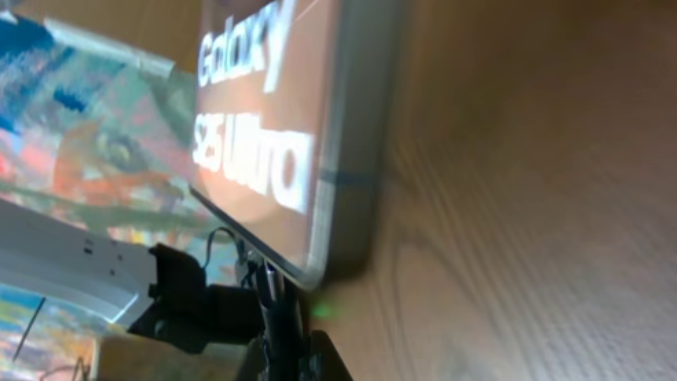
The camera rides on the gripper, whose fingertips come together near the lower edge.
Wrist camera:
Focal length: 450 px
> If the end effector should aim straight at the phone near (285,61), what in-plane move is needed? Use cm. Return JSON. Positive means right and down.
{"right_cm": 0.1, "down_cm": -6.4}
